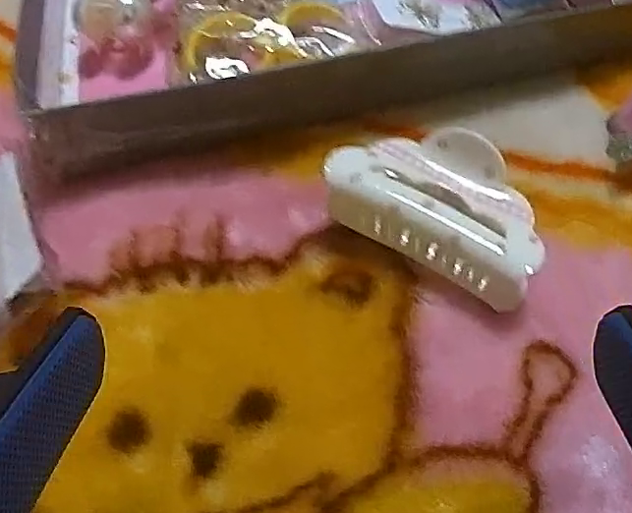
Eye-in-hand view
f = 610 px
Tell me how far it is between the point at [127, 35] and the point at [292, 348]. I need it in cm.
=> 15.4
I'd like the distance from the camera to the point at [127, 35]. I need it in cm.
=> 24.4
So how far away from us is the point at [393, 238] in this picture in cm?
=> 19.7
